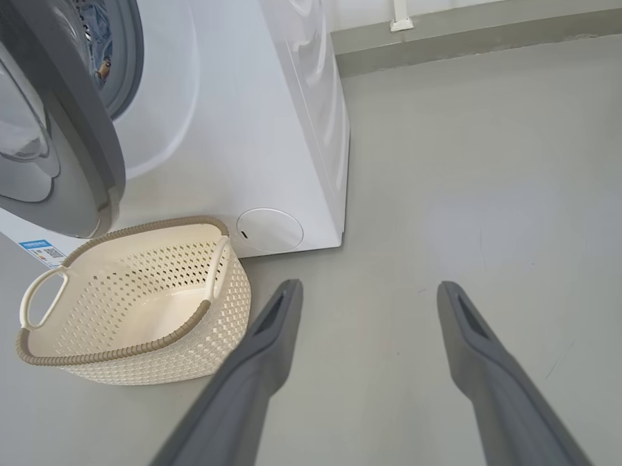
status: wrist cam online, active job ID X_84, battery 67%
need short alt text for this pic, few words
Empty laundry basket by an open washer
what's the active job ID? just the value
X_84
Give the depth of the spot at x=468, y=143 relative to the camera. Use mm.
690
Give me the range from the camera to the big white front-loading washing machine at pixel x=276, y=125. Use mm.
414
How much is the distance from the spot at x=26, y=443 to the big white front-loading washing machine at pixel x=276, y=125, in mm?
574
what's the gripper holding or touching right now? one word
Nothing
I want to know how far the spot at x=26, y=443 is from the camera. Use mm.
518
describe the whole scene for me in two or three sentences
A white front-loading washing machine stands on a smooth grey floor with its round door open. An empty cream plastic basket with a brown rim sits on the floor in front of it. Two grey gripper fingers reach in from the bottom of the view, spread apart over bare floor.
